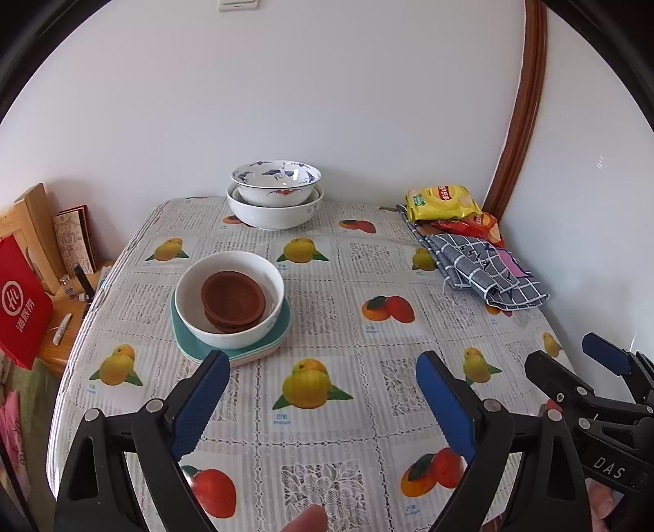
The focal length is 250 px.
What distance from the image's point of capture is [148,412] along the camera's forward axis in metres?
0.062

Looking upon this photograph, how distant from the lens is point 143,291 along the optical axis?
31.7 cm

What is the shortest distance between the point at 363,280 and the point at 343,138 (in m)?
0.361

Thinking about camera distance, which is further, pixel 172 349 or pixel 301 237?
pixel 301 237

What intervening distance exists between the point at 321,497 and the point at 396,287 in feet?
1.066

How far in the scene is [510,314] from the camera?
0.394 m

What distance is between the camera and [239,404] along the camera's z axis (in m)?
0.234

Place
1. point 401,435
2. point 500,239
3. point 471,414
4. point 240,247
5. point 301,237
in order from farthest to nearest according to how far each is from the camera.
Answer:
point 500,239 → point 301,237 → point 240,247 → point 401,435 → point 471,414

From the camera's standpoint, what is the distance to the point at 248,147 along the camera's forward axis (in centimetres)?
50.5

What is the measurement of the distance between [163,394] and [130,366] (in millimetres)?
64

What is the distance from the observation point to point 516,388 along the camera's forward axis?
27.5 centimetres

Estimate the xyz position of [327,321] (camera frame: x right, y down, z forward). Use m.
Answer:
(0.006, 0.049, 0.334)

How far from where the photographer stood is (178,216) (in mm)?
478

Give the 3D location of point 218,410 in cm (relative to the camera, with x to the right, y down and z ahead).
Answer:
(-10.9, 13.1, 22.4)

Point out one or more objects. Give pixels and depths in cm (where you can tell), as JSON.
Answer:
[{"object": "table", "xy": [327, 310], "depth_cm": 34.6}, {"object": "larger white bowl", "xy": [274, 215], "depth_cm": 41.4}, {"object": "blue-patterned bowl", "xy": [276, 180], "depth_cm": 52.8}, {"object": "folded grey checked cloth", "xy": [482, 266]}, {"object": "red bag", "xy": [20, 303]}, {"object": "brown clay bowl", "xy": [232, 295], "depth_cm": 26.7}]

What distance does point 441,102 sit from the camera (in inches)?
18.37

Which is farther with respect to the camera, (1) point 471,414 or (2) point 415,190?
(2) point 415,190

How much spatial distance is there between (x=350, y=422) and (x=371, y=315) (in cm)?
15.8
